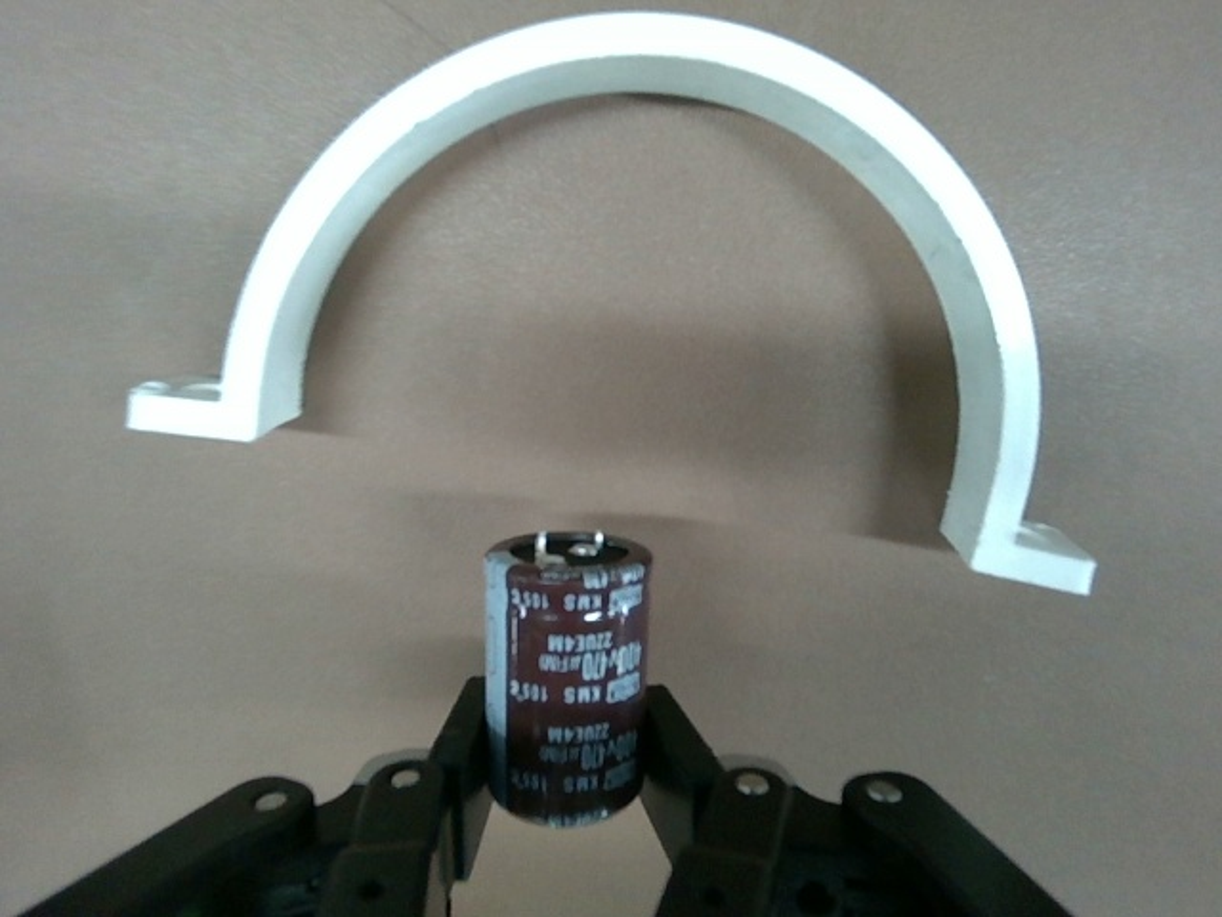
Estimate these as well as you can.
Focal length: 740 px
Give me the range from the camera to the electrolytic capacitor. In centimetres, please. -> around 12.3cm
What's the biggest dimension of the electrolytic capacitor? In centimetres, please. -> around 5.1cm
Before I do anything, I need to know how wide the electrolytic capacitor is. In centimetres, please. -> around 2.8cm
